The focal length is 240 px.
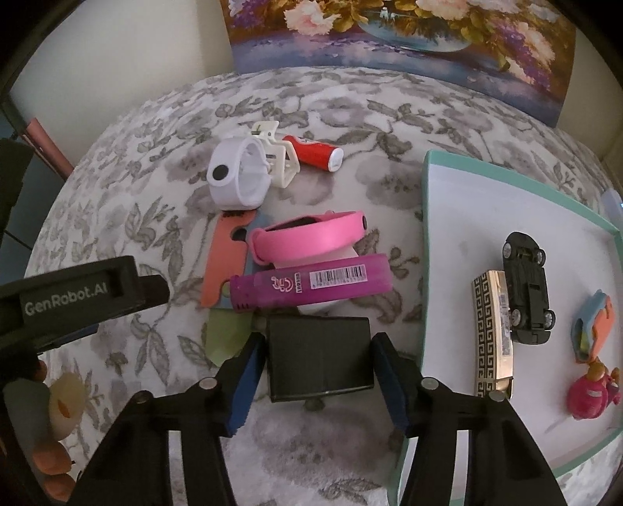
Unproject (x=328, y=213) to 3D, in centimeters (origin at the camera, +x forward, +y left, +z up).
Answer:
(15.8, -0.8, 4.1)

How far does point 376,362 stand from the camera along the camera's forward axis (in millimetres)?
103

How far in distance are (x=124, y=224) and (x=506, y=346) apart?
357 mm

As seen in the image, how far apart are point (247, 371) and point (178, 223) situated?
16.7 centimetres

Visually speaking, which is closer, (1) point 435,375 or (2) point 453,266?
(1) point 435,375

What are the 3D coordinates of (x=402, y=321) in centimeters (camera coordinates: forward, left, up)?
(13.7, -5.2, -2.9)

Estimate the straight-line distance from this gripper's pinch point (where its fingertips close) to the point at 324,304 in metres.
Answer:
0.02

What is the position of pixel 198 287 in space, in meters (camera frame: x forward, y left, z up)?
(0.163, 0.087, -0.010)

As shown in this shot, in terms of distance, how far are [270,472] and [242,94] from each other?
434 millimetres

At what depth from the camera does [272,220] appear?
174mm

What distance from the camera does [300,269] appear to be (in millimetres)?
116

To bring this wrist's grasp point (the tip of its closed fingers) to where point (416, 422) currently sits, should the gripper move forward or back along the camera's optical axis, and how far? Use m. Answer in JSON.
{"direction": "back", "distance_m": 0.071}

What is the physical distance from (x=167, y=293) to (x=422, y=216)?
0.18m

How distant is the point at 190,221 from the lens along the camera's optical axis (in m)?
0.19

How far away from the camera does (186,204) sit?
196 mm

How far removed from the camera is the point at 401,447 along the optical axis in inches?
4.29

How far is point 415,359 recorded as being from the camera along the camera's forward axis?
0.13 metres

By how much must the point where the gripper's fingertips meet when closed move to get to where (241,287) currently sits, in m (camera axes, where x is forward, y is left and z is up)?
(-0.011, 0.039, 0.030)

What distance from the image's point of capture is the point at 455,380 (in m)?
0.12

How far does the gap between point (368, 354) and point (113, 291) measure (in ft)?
0.38

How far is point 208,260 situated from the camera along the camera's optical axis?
0.486 feet

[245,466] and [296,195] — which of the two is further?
[296,195]

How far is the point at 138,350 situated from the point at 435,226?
0.821ft

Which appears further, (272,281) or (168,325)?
(168,325)

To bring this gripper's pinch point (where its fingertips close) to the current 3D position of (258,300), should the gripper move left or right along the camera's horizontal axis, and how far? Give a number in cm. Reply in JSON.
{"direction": "left", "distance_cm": 2.9}

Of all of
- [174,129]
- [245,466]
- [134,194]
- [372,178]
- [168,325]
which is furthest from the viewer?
[174,129]

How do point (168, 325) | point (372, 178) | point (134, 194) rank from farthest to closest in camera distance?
point (134, 194), point (372, 178), point (168, 325)
